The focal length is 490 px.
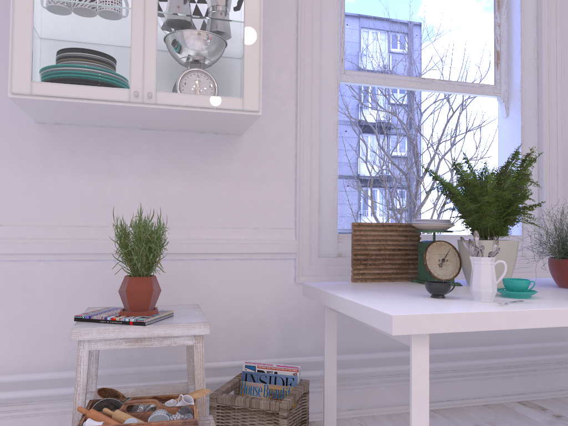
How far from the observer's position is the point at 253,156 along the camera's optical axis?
216 centimetres

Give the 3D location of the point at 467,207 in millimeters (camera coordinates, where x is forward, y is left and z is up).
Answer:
(1773, -663, 21)

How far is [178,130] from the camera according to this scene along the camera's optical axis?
2.06 metres

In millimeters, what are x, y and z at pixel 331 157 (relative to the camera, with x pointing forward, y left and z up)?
(2289, -221, 257)

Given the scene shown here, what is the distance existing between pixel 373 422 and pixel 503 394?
0.74 metres

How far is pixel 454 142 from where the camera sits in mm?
4042

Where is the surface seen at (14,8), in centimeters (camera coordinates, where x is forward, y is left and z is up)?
(156, 86, 65)

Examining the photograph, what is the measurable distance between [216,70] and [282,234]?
0.78 metres

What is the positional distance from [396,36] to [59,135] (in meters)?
1.68

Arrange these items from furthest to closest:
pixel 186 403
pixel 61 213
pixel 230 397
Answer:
1. pixel 61 213
2. pixel 230 397
3. pixel 186 403

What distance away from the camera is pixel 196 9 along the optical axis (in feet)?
5.62

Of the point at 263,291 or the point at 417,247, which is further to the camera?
the point at 263,291

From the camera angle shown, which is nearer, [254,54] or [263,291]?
[254,54]

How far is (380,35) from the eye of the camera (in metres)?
2.50

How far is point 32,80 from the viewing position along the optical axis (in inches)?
61.8

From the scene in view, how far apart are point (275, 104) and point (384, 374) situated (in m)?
1.34

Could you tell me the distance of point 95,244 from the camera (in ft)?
6.41

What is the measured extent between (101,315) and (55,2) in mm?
1018

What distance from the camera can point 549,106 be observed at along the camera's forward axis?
2.58 meters

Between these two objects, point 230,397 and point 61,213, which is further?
point 61,213

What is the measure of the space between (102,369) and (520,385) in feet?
6.50

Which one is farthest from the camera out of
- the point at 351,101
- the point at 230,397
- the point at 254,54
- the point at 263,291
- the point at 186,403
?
the point at 351,101

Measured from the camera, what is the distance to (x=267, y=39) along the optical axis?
2.19 metres
